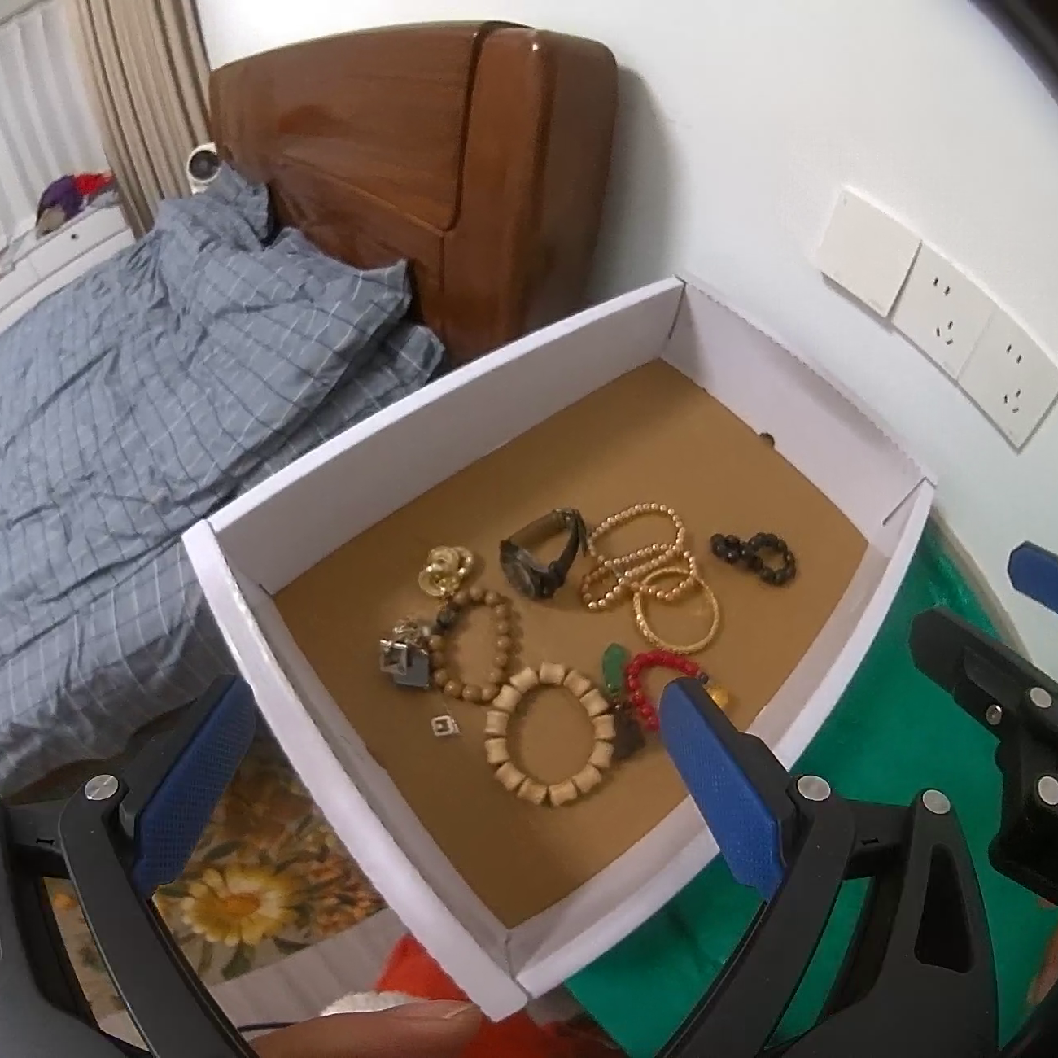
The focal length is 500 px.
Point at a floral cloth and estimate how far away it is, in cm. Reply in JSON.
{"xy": [270, 883], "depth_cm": 86.3}
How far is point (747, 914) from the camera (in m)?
0.222
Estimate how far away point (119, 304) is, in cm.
113.4
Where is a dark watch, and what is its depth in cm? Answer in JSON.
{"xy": [528, 574], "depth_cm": 32.3}
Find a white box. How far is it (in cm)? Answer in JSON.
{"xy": [316, 504], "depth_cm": 32.3}
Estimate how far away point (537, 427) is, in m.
0.429
